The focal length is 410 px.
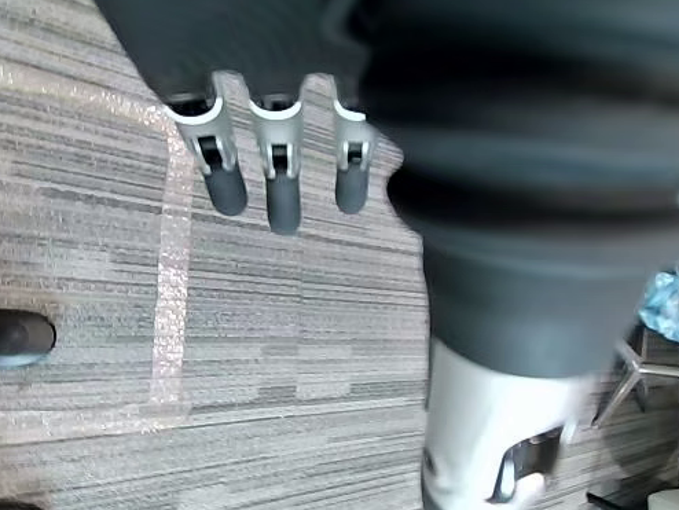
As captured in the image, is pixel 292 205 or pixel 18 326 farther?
pixel 18 326

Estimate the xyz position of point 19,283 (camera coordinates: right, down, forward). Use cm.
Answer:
(-37.8, 3.4, 48.5)

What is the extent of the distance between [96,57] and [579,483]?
1.460 metres

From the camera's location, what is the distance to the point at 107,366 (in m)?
0.527

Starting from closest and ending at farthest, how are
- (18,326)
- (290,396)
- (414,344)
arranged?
(18,326) < (290,396) < (414,344)

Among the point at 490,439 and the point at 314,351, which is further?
the point at 314,351

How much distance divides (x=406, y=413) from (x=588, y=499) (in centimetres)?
78.6

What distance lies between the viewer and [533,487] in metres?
0.070

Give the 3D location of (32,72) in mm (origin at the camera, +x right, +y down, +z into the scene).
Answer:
(-369, -219, 515)

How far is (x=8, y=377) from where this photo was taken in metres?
0.470

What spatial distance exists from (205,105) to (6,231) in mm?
510

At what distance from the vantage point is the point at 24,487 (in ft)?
1.525

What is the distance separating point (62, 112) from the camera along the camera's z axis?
1.735 feet

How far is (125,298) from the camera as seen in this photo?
1.795ft

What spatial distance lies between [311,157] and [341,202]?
1.871ft

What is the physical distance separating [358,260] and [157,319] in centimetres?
36.4

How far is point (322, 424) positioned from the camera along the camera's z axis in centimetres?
70.0

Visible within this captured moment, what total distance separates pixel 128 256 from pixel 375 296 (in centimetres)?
43.3

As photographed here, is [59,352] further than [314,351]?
No

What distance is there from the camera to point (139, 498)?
1.741 ft

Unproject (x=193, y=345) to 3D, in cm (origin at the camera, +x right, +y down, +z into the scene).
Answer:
(-21.1, 13.1, 59.0)

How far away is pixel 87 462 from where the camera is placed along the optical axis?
0.503 meters

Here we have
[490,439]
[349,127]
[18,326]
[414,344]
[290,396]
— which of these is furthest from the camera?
[414,344]
